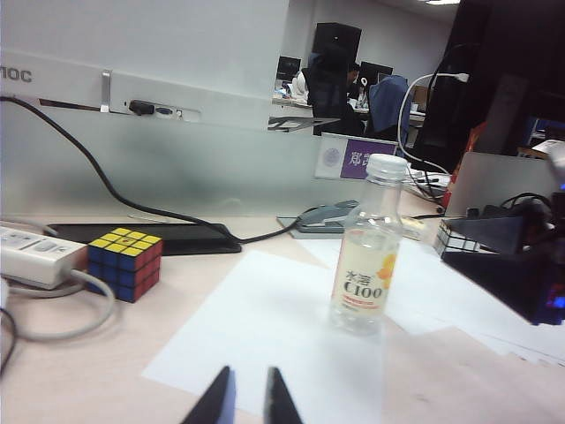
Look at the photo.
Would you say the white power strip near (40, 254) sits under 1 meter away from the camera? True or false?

True.

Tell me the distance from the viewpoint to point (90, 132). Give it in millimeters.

595 millimeters.

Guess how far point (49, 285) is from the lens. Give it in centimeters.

42.1 centimeters.

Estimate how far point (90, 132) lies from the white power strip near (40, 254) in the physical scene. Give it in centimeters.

24.1 centimeters.

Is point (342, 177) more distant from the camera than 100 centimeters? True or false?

False.

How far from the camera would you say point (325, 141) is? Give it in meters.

0.759 meters.

